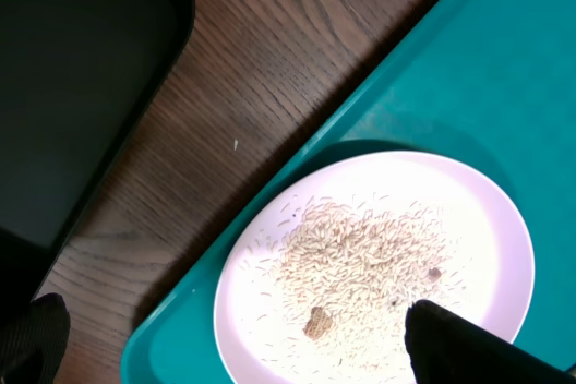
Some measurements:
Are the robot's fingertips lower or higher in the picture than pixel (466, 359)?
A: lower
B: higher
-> B
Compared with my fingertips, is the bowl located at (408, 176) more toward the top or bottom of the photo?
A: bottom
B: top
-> B
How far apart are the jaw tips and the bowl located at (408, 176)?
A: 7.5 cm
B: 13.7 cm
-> B
